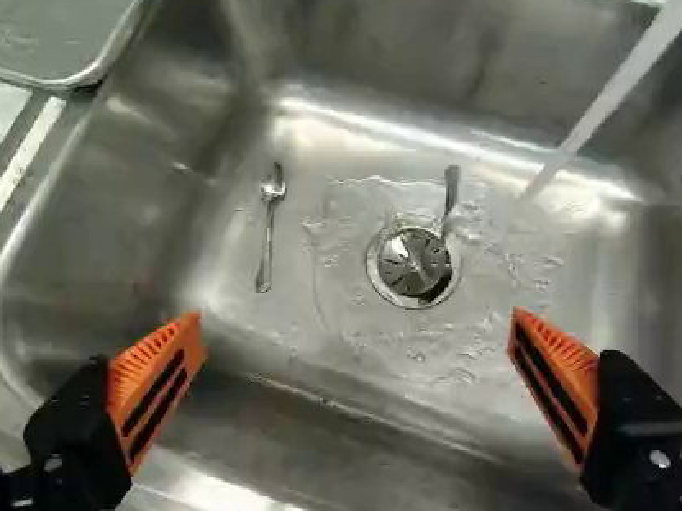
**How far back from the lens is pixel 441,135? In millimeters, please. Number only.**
472

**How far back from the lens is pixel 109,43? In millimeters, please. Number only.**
255

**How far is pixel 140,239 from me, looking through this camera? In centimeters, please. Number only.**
36.4

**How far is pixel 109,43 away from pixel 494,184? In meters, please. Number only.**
0.409

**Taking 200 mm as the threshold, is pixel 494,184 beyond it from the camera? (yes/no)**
yes

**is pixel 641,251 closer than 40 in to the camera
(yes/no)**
yes

